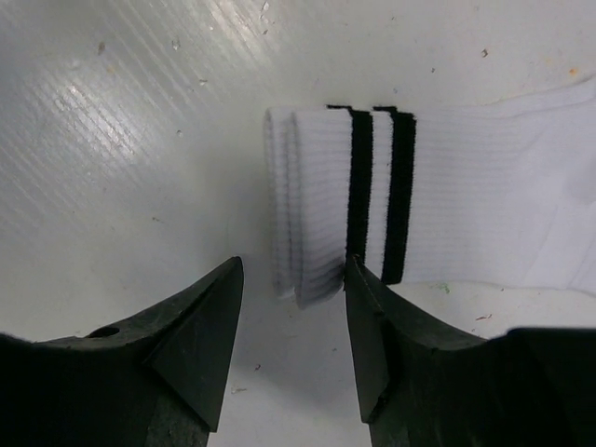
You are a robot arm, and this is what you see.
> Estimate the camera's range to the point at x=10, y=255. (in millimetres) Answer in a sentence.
From the viewpoint of this photo, the point at x=10, y=255 is 134 mm away.
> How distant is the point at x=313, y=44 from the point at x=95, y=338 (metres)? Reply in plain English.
Straight-line distance, the point at x=95, y=338 to the point at x=313, y=44: 0.116 m.
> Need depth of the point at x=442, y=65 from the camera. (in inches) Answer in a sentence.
Relative to the camera, the point at x=442, y=65 sits at a depth of 5.7 in.
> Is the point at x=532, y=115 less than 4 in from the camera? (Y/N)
N
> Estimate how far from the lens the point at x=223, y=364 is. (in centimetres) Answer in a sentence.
The distance from the camera to the point at x=223, y=364 is 11.6 cm.
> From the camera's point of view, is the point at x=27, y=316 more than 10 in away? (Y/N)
N
